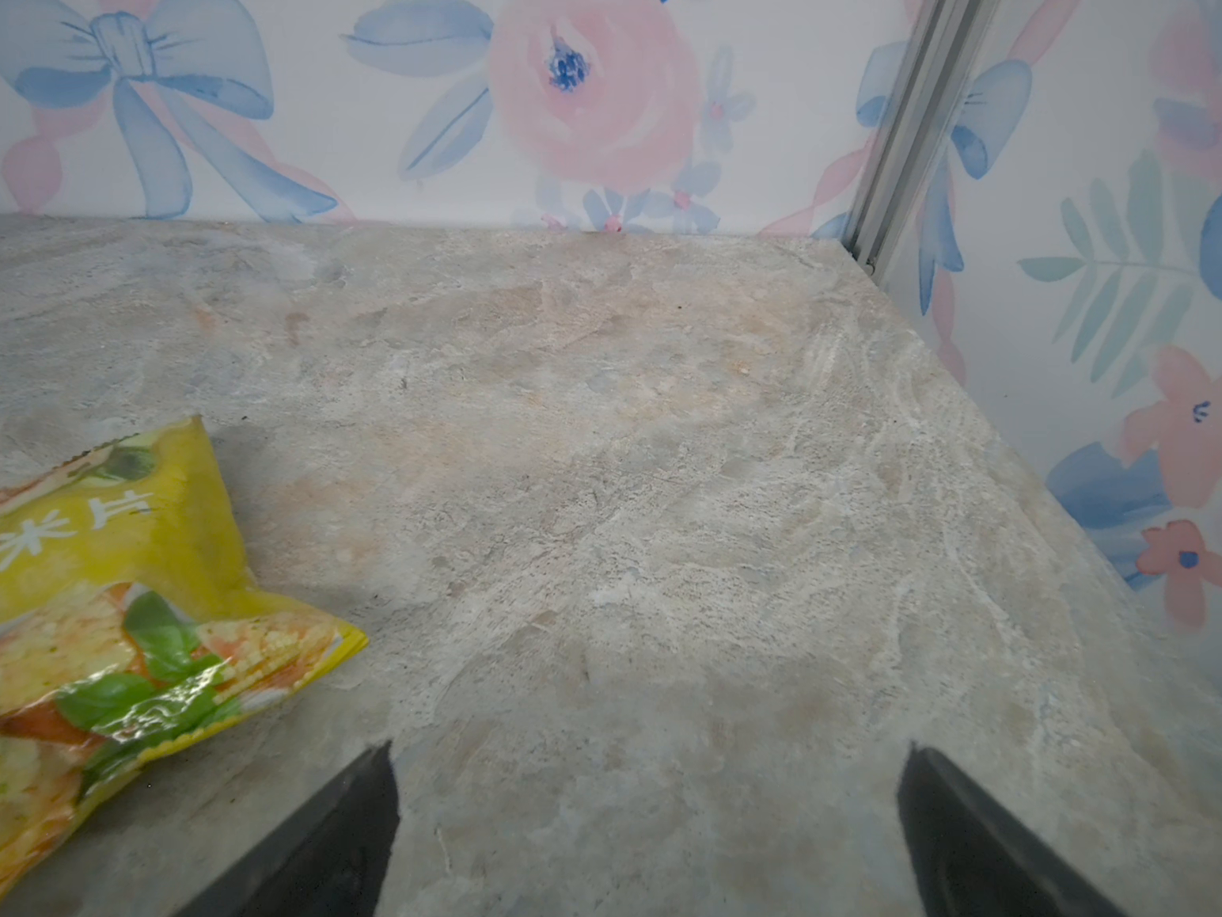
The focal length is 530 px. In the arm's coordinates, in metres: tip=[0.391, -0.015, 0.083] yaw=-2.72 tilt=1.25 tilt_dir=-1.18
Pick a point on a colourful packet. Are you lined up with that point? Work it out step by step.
Colourful packet: pixel (115, 641)
Where the gripper would land if lowered vertically: (619, 872)
Gap right in the picture ≈ -0.121 m
Gap up in the picture ≈ 0.031 m
Picture right, in the arm's axes = (cos(yaw), sin(yaw)) = (cos(-2.72), sin(-2.72)) = (-0.912, -0.409)
Picture up, in the arm's axes = (-sin(yaw), cos(yaw)) = (0.409, -0.912)
Move = gap right * picture right + gap up * picture up = -0.121 * (-0.912, -0.409) + 0.031 * (0.409, -0.912) = (0.123, 0.021) m
Goal = tip + move = (0.391, -0.015) + (0.123, 0.021) = (0.514, 0.006) m
Distance to move = sqrt(0.123^2 + 0.021^2) = 0.125 m
Lined up (within 0.02 m)? 0.125 >= 0.02, so no
